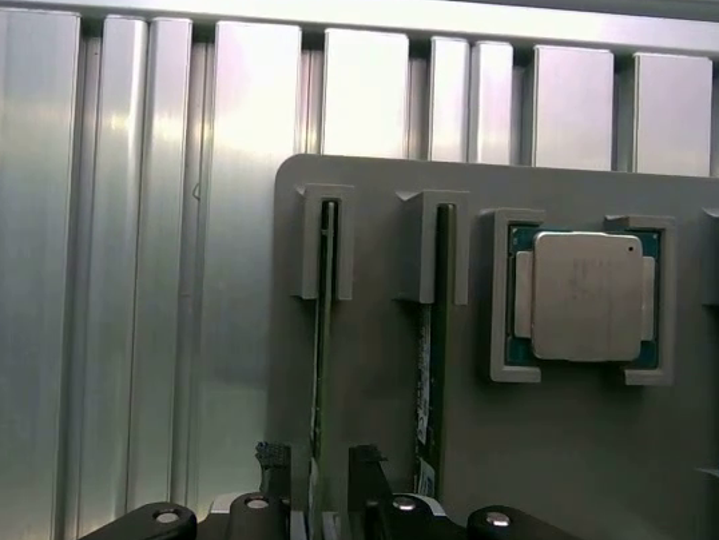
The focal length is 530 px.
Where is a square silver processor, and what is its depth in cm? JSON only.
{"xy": [584, 312], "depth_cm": 17.4}
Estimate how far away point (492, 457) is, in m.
0.184
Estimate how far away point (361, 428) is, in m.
0.181
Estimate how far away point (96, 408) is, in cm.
18.0
